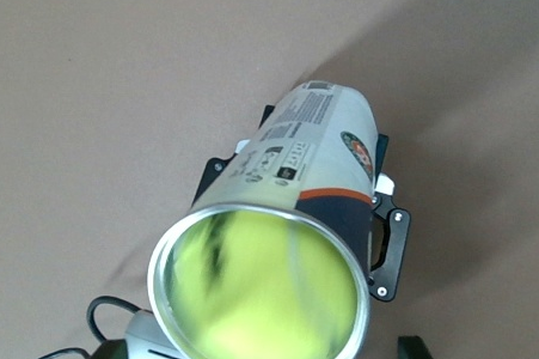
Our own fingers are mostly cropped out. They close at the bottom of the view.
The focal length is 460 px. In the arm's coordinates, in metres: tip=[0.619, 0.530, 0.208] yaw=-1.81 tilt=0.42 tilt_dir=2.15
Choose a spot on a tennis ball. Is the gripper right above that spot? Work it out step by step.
Tennis ball: pixel (261, 294)
Spot straight below the gripper: (271, 329)
Gap right in the image ~ -0.005 m
Gap up in the image ~ 0.012 m
Image right, in the arm's axes = (cos(yaw), sin(yaw)) = (cos(-1.81), sin(-1.81)) = (-0.237, -0.972)
Image up, in the arm's axes = (-sin(yaw), cos(yaw)) = (0.972, -0.237)
Move = gap right * image right + gap up * image up = -0.005 * (-0.237, -0.972) + 0.012 * (0.972, -0.237) = (0.013, 0.002) m
Target = tip + move = (0.619, 0.530) + (0.013, 0.002) = (0.632, 0.532) m
Length of the move = sqrt(0.013**2 + 0.002**2) = 0.013 m
Lined up (within 0.02 m)? 0.013 < 0.02, so yes
